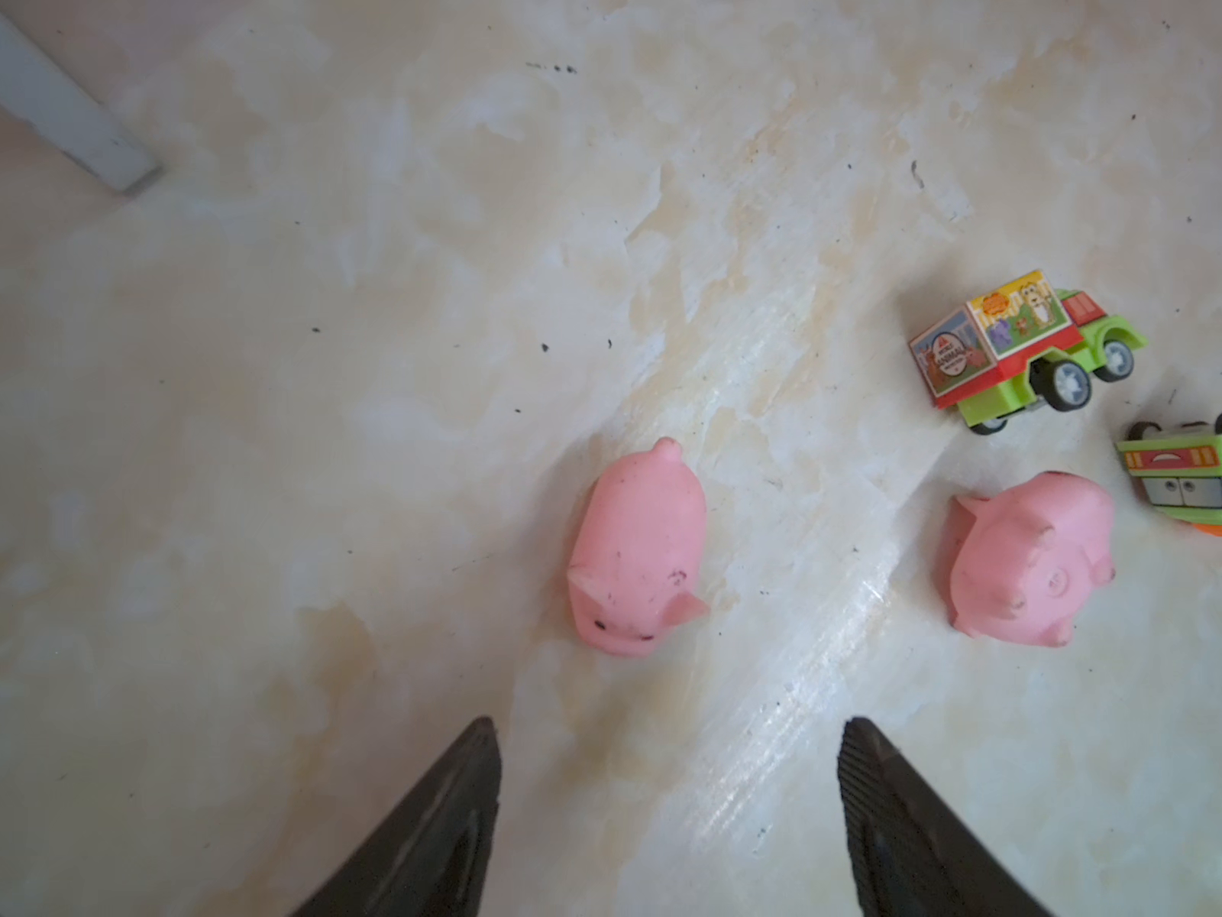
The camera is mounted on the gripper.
In a horizontally flipped copy of this photo, which side of the pink pig would the green box truck be on: right or left?
Left
Taking max over x of the image's centre point and the green box truck, which would be picked, the object or the centre?
The object
